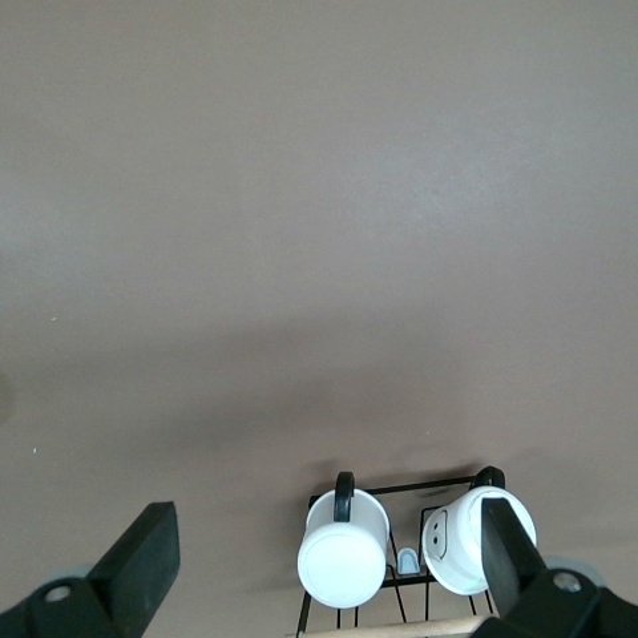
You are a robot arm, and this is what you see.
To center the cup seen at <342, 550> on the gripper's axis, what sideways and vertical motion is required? 0.9 centimeters left; 20.5 centimeters down.
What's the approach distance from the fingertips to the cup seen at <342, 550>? 32.0 centimeters forward.
